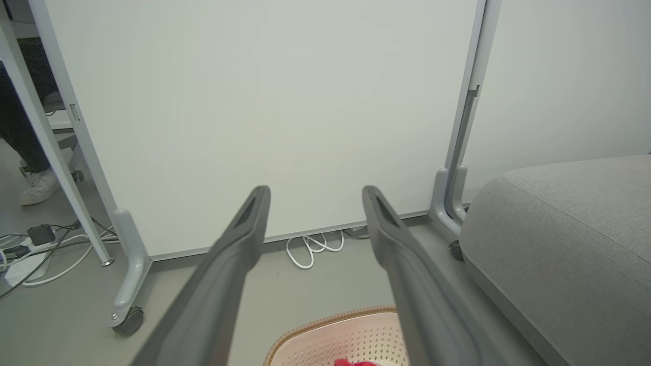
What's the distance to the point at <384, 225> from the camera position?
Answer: Approx. 3.2 in.
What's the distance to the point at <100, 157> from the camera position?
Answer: Approx. 22.1 in.
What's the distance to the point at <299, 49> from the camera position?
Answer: Approx. 22.3 in.
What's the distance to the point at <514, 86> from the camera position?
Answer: Approx. 29.2 in.
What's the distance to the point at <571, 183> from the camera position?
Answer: Approx. 18.5 in.
